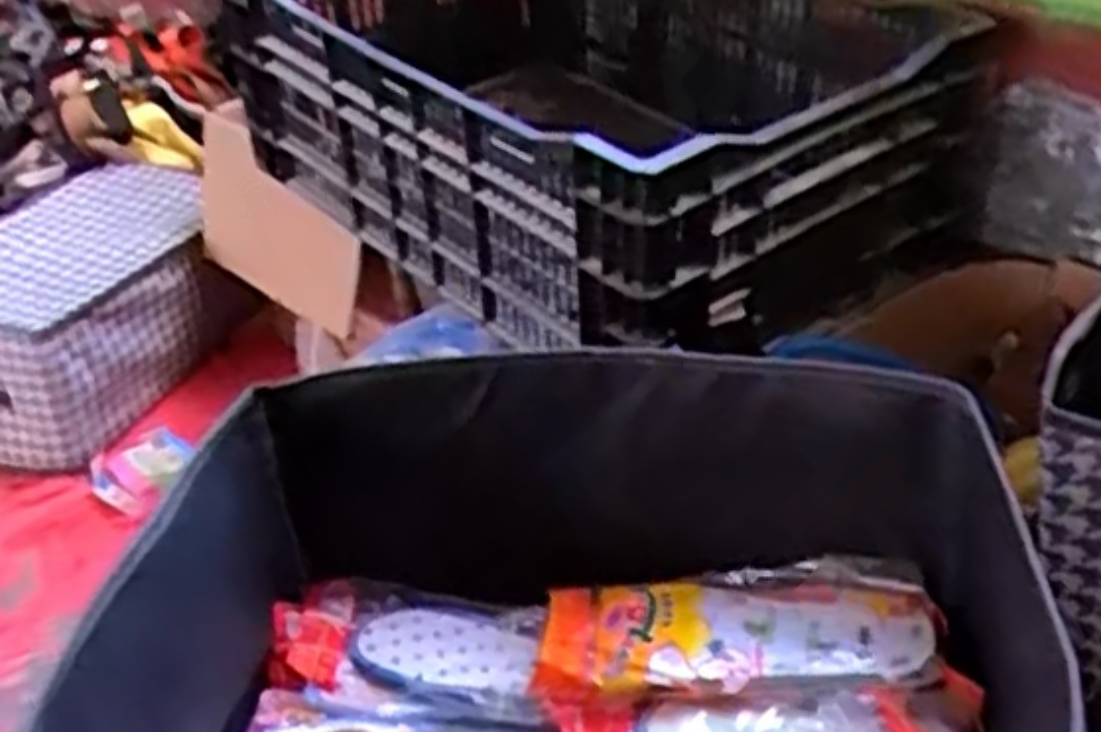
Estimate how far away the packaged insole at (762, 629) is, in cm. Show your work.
Edge pixels: (539, 645), (941, 614)
Real span ≈ 22.5 cm
Span in the image = √((941 − 539)² + (645 − 614)²) = 403 px
Focal length ≈ 1240 px
Depth = focal length × real span / span in the image = 1240 × 22.5 / 403 = 69.2 cm
